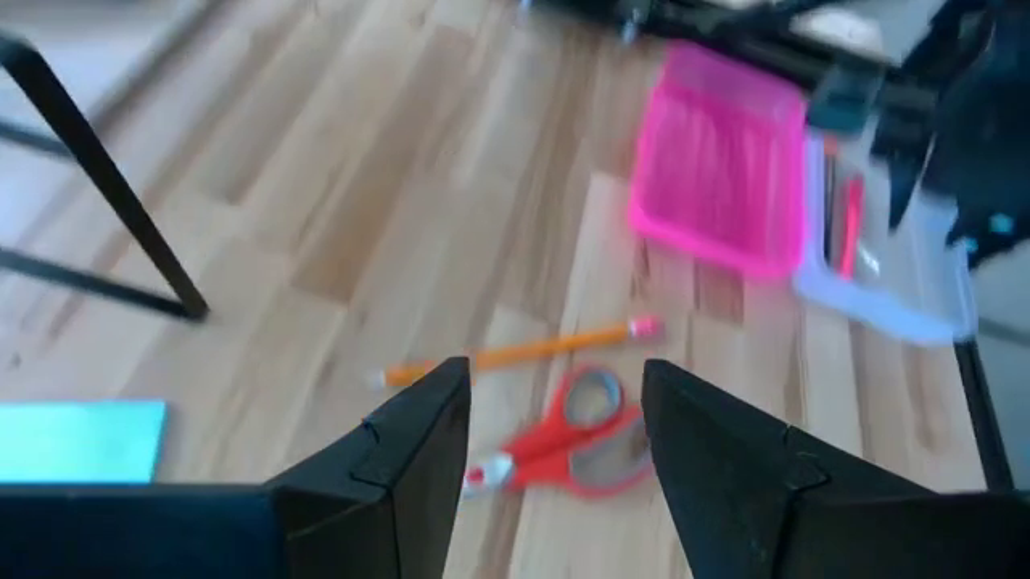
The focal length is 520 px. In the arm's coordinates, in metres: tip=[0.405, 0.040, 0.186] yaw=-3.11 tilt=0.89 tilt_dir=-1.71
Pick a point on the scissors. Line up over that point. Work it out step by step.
Scissors: at (581, 452)
Where the gripper would land: (462, 514)
Offset right in the image ≈ 0.067 m
Offset up in the image ≈ 0.034 m
Image right, in the arm's axes = (cos(yaw), sin(yaw)) = (cos(-3.11), sin(-3.11)) = (-1.000, -0.032)
Image up, in the arm's axes = (-sin(yaw), cos(yaw)) = (0.032, -1.000)
Move = offset right × image right + offset up × image up = 0.067 × (-1.000, -0.032) + 0.034 × (0.032, -1.000) = (-0.066, -0.036) m
Goal = tip + move = (0.405, 0.040) + (-0.066, -0.036) = (0.339, 0.004) m
Distance to move = √((-0.066)² + (-0.036)²) = 0.075 m
Lined up already (within 0.02 m)? 0.075 ≥ 0.02, so no
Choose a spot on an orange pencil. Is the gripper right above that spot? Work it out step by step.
Orange pencil: at (646, 327)
Where the gripper would land: (462, 514)
Offset right in the image ≈ 0.120 m
Offset up in the image ≈ 0.123 m
Image right, in the arm's axes = (cos(yaw), sin(yaw)) = (cos(-3.11), sin(-3.11)) = (-1.000, -0.032)
Image up, in the arm's axes = (-sin(yaw), cos(yaw)) = (0.032, -1.000)
Move = offset right × image right + offset up × image up = 0.120 × (-1.000, -0.032) + 0.123 × (0.032, -1.000) = (-0.116, -0.127) m
Goal = tip + move = (0.405, 0.040) + (-0.116, -0.127) = (0.289, -0.087) m
Distance to move = √((-0.116)² + (-0.127)²) = 0.172 m
Lined up (within 0.02 m)? 0.172 ≥ 0.02, so no
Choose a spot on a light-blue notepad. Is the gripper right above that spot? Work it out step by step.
Light-blue notepad: at (70, 441)
Where the gripper would land: (462, 514)
Offset right in the image ≈ -0.197 m
Offset up in the image ≈ 0.026 m
Image right, in the arm's axes = (cos(yaw), sin(yaw)) = (cos(-3.11), sin(-3.11)) = (-1.000, -0.032)
Image up, in the arm's axes = (-sin(yaw), cos(yaw)) = (0.032, -1.000)
Move = offset right × image right + offset up × image up = -0.197 × (-1.000, -0.032) + 0.026 × (0.032, -1.000) = (0.198, -0.020) m
Goal = tip + move = (0.405, 0.040) + (0.198, -0.020) = (0.603, 0.020) m
Distance to move = √(0.198² + (-0.020)²) = 0.199 m
Lined up (within 0.02 m)? 0.199 ≥ 0.02, so no
